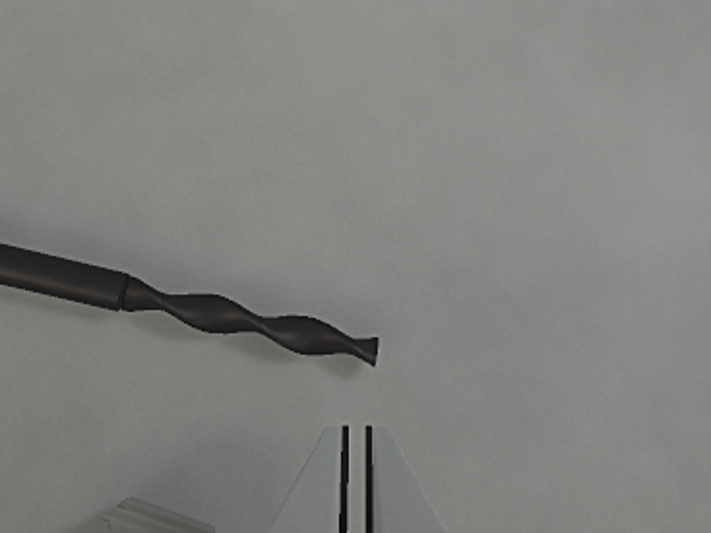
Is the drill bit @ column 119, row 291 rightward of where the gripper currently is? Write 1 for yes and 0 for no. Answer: 0
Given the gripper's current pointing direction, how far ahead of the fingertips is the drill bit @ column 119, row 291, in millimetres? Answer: 42 millimetres or so.
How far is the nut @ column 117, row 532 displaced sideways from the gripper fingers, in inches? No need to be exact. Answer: Approximately 2 inches left.
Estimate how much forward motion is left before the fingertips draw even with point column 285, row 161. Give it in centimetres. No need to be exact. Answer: About 8 centimetres along the axis.
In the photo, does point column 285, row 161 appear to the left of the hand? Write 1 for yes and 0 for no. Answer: 1
